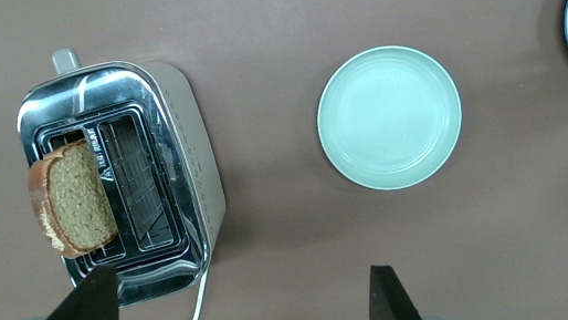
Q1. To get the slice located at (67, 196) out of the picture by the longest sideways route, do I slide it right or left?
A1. right

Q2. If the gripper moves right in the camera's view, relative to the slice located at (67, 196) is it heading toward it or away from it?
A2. away from it

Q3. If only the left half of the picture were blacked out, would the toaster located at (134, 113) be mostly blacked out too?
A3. yes

